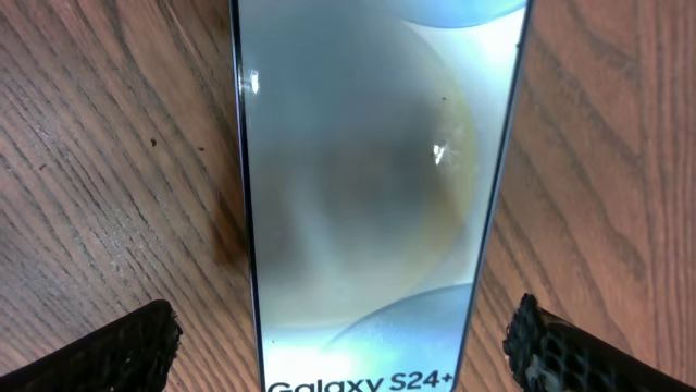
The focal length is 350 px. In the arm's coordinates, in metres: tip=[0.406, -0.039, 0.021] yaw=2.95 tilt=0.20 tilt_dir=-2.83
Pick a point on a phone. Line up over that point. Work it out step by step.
Phone: at (375, 81)
Spot straight below the gripper: (336, 282)
Gap right in the image: about 0.010 m
Gap up in the image: about 0.061 m
Image right, in the arm's axes = (cos(yaw), sin(yaw)) = (cos(2.95), sin(2.95)) = (-0.982, 0.190)
Image up, in the arm's axes = (-sin(yaw), cos(yaw)) = (-0.190, -0.982)
Move = gap right * image right + gap up * image up = 0.010 * (-0.982, 0.190) + 0.061 * (-0.190, -0.982) = (-0.021, -0.058) m
Target = tip + move = (0.406, -0.039) + (-0.021, -0.058) = (0.385, -0.097) m
Length of the move = sqrt((-0.021)^2 + (-0.058)^2) = 0.062 m
Already lined up (within 0.02 m)? 0.062 >= 0.02, so no
